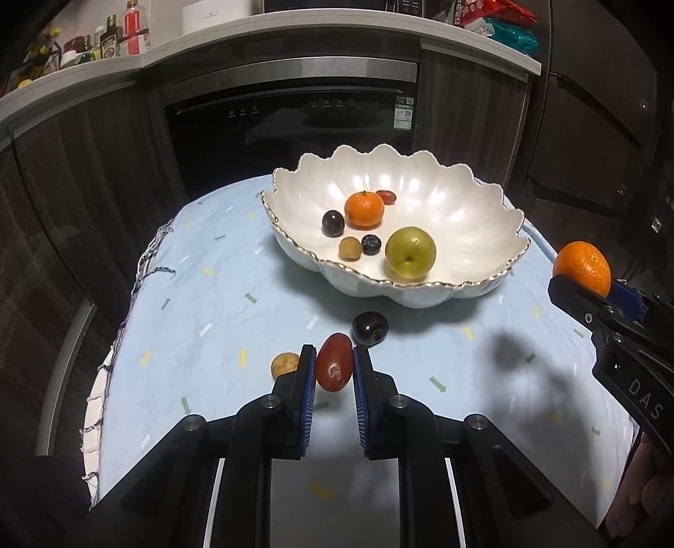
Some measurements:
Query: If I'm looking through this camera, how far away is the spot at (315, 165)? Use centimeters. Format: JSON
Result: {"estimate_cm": 31.6}
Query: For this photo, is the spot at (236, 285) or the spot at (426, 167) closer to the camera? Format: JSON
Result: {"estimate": "spot at (236, 285)"}
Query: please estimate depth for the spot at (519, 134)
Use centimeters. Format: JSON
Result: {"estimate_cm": 47.6}
